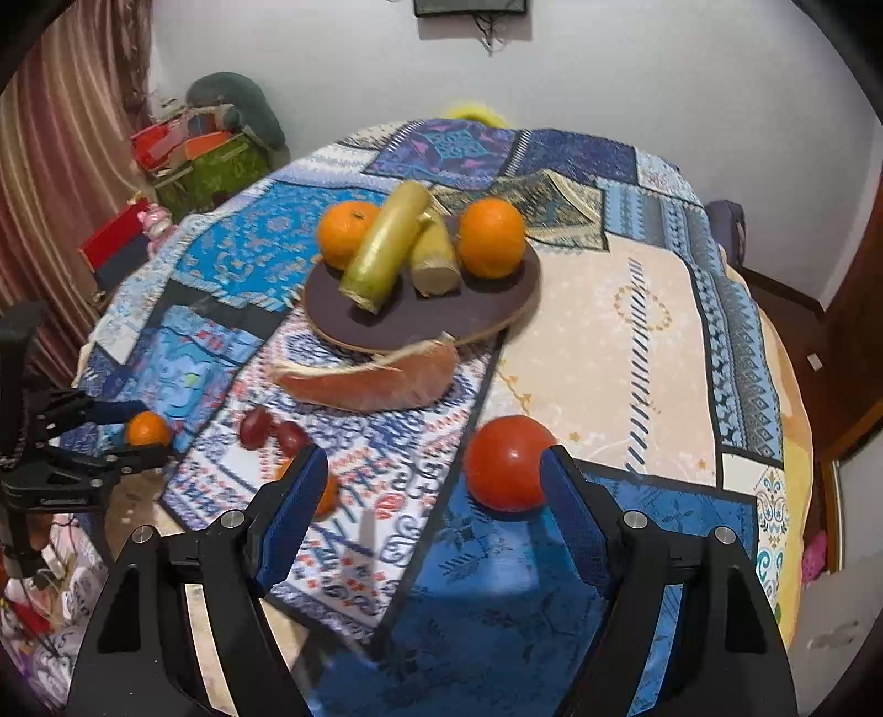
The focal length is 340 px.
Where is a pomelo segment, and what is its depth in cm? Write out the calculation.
Pixel: (376, 381)
Edge pixels: (286, 393), (456, 367)
Apparent size = √((456 − 286)² + (393 − 367)²) = 172 px
True size ≈ 10.1 cm
Distance = focal length × true size ÷ apparent size = 340 × 10.1 ÷ 172 = 20.0 cm
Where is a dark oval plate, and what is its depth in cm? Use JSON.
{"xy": [469, 317], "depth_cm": 24.1}
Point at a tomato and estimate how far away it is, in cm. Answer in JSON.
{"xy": [508, 464], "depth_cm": 14.4}
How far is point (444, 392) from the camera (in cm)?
20.9
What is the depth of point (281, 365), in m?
0.178
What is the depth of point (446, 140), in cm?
49.4
